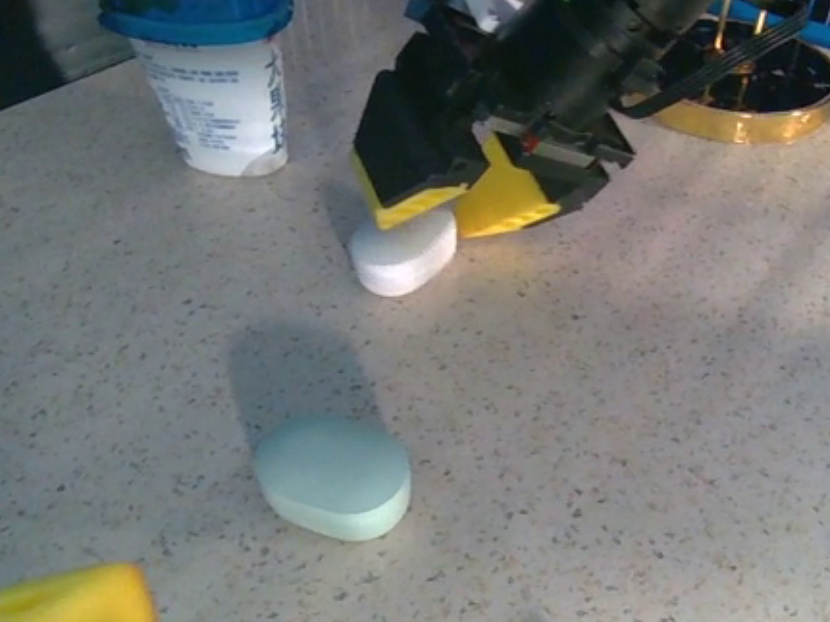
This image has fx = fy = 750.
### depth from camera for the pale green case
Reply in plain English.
I'd estimate 27.1 cm.

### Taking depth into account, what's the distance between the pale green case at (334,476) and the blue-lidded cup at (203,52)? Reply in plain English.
My estimate is 24.4 cm.

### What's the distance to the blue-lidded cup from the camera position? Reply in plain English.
Depth: 38.1 cm.

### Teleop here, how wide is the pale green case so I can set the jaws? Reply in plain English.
Around 5.9 cm, I'd say.

